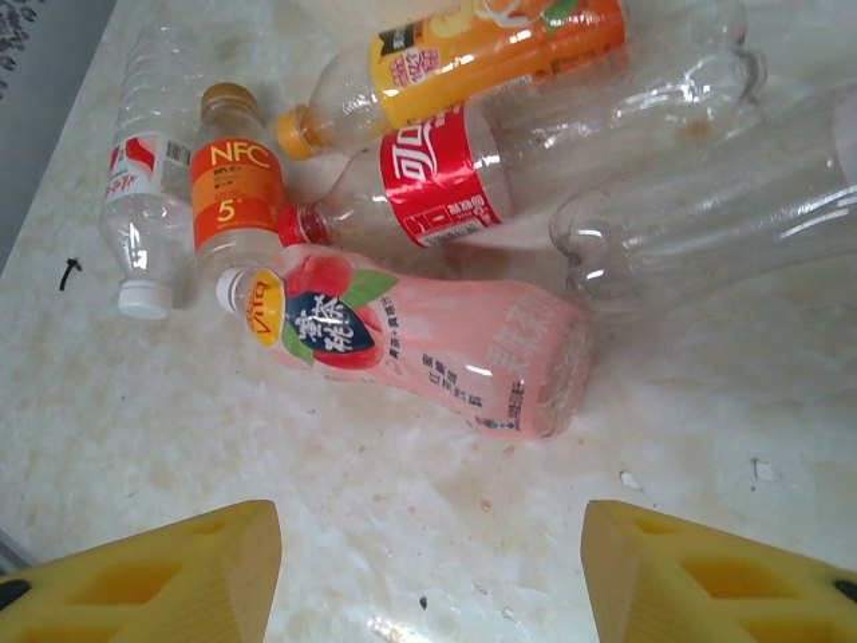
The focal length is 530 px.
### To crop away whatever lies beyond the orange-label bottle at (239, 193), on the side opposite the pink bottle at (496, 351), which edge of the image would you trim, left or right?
left

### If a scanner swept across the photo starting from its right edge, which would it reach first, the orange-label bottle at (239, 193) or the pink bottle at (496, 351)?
the pink bottle

